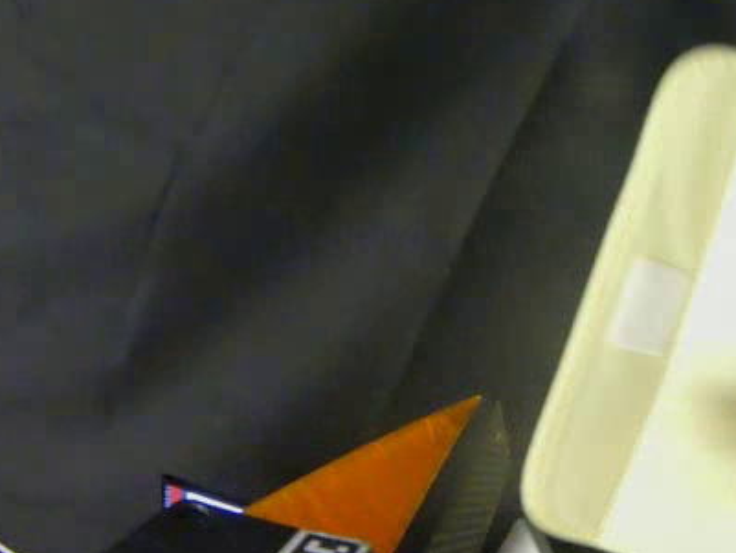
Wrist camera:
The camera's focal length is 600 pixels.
Which is the closer of the two, point [514, 24] or point [298, 408]?
point [514, 24]
Give me the depth of point [349, 298]. Answer in centimeters. Digits only.
80.5
Depth estimate for point [549, 114], please. Answer in centimeters. Digits only.
73.7
